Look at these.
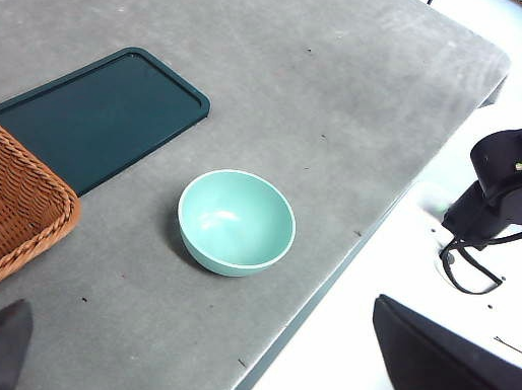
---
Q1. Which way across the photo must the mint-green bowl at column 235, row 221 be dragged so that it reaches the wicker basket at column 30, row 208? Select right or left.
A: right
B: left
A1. B

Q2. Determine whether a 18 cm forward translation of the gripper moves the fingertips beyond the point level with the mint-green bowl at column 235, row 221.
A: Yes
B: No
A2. B

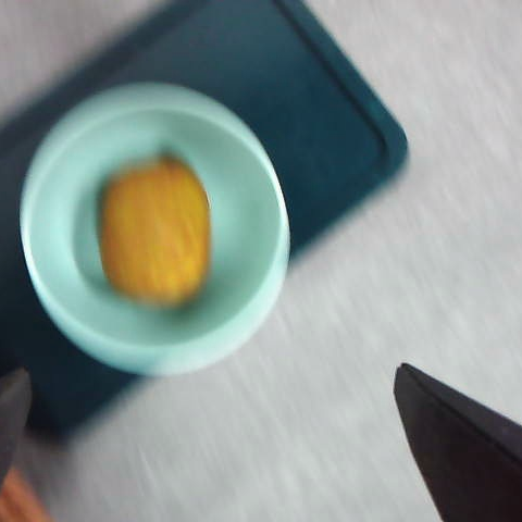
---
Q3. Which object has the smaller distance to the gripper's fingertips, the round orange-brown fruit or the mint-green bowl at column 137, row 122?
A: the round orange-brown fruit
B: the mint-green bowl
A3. A

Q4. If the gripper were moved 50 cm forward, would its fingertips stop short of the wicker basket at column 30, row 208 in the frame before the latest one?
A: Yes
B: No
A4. B

